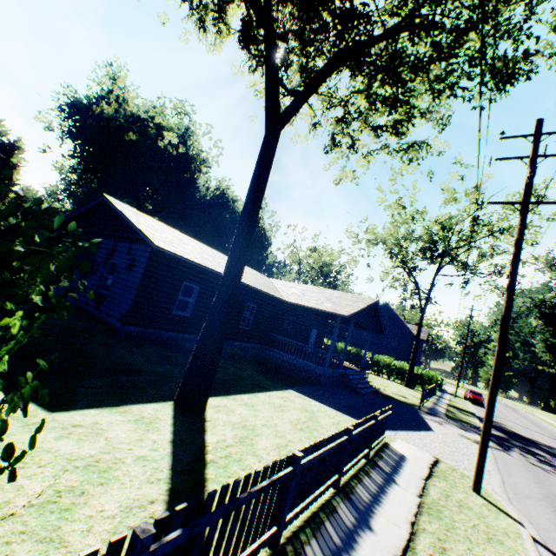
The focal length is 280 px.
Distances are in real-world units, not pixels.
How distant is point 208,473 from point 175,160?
4494 centimetres

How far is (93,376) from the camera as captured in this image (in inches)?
317

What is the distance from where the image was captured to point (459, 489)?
24.8 ft

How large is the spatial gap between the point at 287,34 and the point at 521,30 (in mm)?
10358

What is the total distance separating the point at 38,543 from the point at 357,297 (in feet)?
66.3

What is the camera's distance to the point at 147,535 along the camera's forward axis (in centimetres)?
205

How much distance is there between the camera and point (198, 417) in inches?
293

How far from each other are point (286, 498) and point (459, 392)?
58.0 meters

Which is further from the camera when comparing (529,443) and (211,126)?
(211,126)

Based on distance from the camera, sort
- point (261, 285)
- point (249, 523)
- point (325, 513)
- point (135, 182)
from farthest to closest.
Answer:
point (135, 182) → point (261, 285) → point (325, 513) → point (249, 523)

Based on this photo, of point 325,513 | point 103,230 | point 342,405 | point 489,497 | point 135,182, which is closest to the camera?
point 325,513

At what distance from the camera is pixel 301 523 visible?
14.9 feet

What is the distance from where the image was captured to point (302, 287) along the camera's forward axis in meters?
23.4

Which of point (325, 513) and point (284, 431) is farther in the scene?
point (284, 431)

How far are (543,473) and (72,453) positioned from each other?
17606 mm

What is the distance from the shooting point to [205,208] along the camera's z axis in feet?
160

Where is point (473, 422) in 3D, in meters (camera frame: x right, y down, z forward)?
(13.82, 10.25, 19.70)

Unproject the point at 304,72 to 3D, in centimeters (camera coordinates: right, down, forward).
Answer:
(92, -717, 970)

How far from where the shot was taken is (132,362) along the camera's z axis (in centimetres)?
980

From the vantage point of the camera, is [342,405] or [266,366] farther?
[266,366]

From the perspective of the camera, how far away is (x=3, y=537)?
301 centimetres

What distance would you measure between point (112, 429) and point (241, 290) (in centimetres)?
1150

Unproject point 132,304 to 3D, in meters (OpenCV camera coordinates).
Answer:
(-6.04, 1.10, 11.54)
